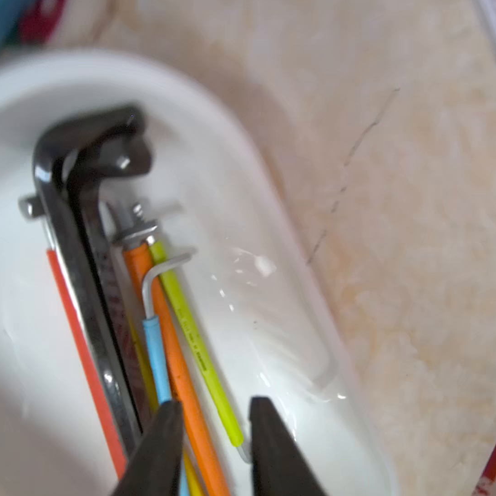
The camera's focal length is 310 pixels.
Where does the yellow hex key near (177, 300) sit laterally compared with the fingertips?
Roughly 18 millimetres to the left for the yellow hex key near (177, 300).
Please estimate how far the yellow hex key near (177, 300) lies ahead of the gripper tips along its pointing axis.
63 millimetres in the pointing direction.
